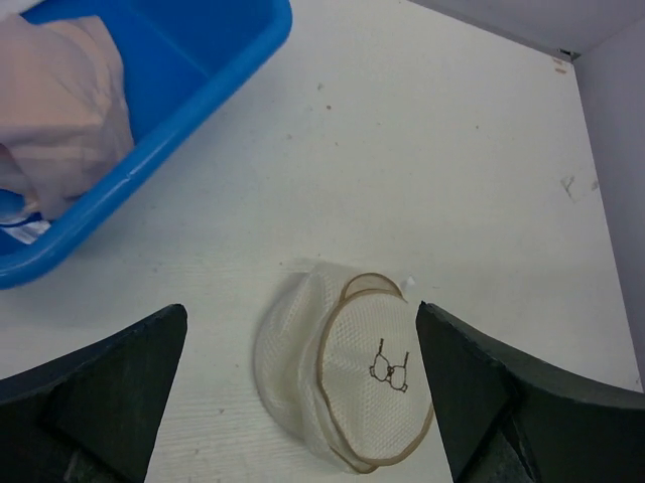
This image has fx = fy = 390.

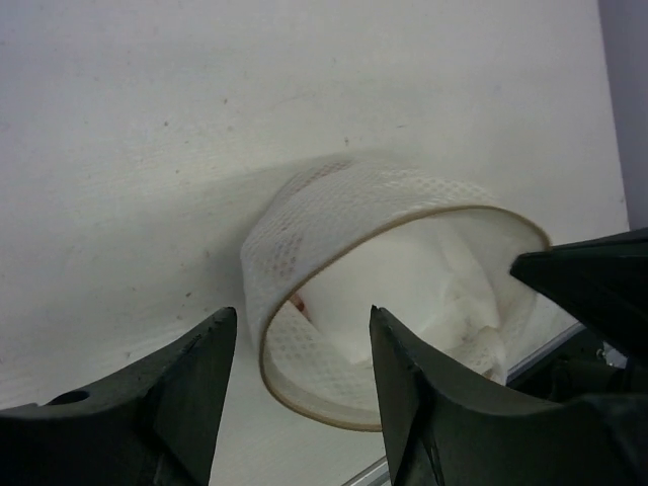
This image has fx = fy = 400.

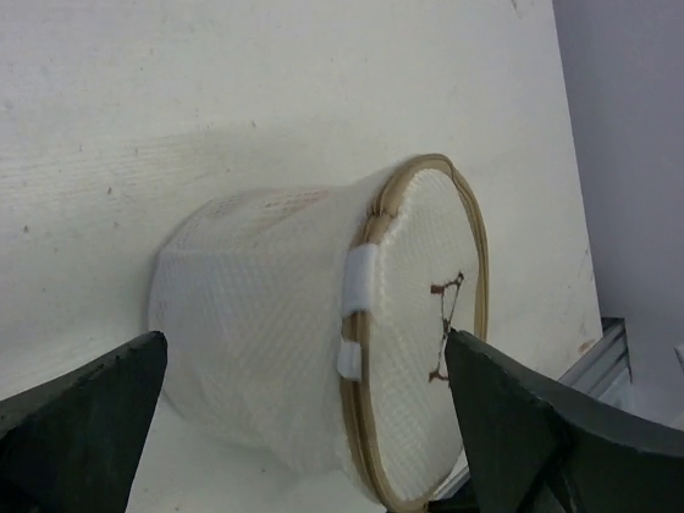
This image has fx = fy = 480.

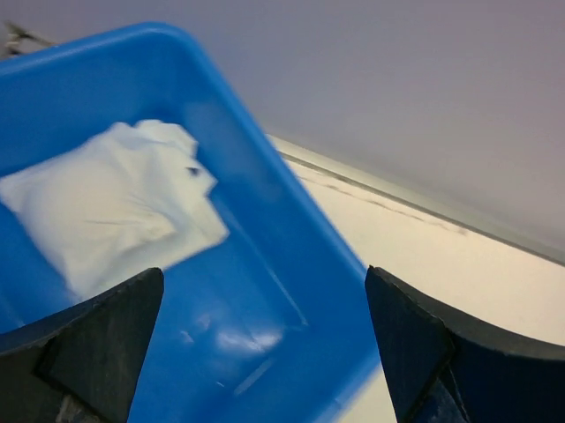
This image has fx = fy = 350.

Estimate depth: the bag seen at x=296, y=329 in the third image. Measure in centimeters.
roughly 18.3 centimeters
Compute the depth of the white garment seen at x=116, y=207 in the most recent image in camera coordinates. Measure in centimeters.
roughly 33.2 centimeters
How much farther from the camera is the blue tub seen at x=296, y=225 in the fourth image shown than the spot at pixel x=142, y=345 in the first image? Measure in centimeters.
23.9 centimeters
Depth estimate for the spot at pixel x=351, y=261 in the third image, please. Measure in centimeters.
roughly 16.7 centimeters
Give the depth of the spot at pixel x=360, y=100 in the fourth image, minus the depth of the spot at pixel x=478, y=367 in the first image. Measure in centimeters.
30.4 centimeters
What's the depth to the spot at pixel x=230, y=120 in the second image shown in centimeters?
roughly 27.2 centimeters
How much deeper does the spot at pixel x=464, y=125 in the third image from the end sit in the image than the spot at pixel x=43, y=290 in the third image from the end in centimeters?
roughly 17.5 centimeters
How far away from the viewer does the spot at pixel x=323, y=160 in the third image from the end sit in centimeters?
roughly 31.0 centimeters
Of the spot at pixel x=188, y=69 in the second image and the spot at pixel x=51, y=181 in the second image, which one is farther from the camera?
the spot at pixel x=188, y=69 in the second image
